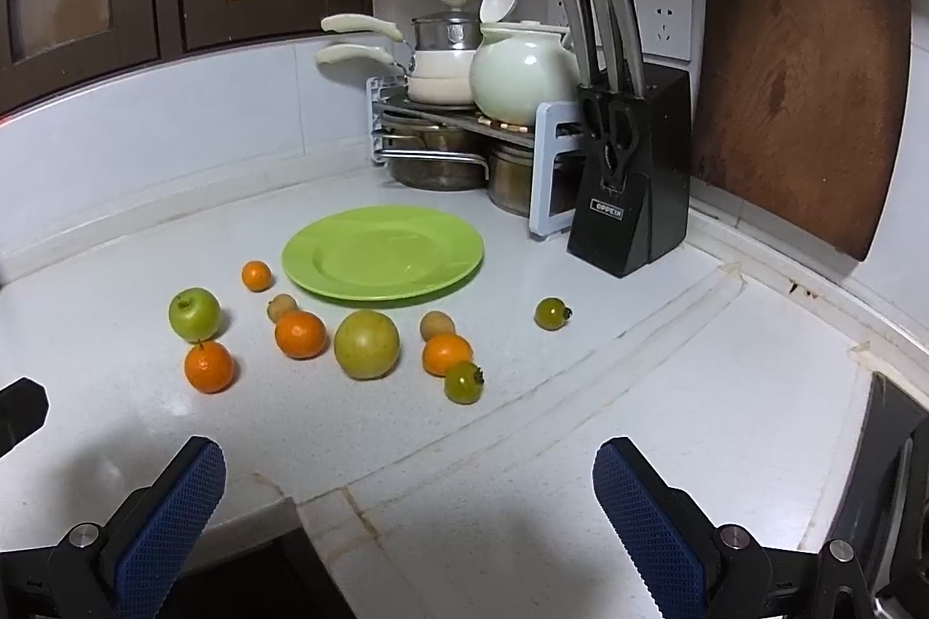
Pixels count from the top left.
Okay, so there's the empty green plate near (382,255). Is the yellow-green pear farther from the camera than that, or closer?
Closer

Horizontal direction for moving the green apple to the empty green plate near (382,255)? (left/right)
Right

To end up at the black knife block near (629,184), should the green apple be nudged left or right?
Right

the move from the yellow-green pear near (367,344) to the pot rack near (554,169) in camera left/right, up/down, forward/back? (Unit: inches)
Right by 7.9 inches; up by 7.4 inches; forward by 6.7 inches

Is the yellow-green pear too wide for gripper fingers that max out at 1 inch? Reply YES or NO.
YES

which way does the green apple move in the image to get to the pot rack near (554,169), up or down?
Up

